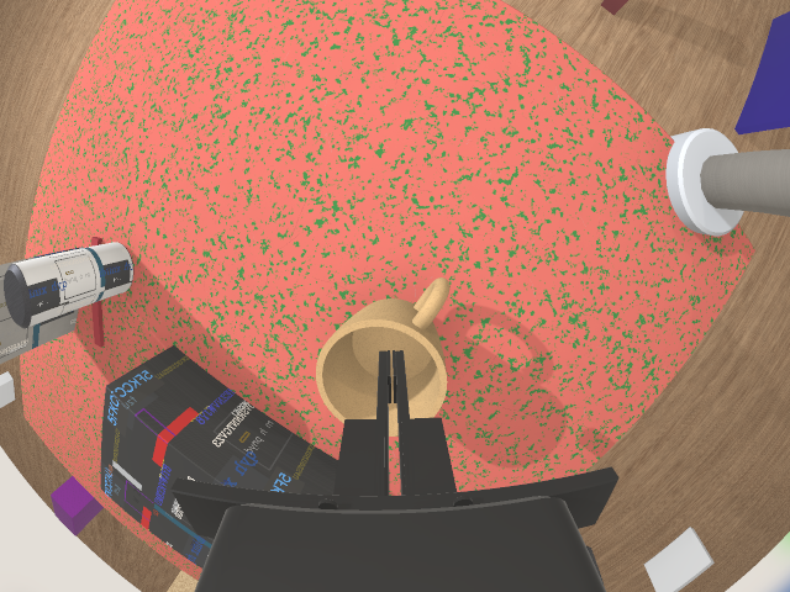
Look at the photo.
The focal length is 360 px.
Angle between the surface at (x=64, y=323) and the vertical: 0 deg
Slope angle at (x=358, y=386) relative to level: 85 deg
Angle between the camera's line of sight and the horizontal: 75 deg
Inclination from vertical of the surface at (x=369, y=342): 90 deg
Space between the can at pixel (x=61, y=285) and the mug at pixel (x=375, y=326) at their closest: 22.5 cm
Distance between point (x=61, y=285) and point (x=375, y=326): 26.0 cm
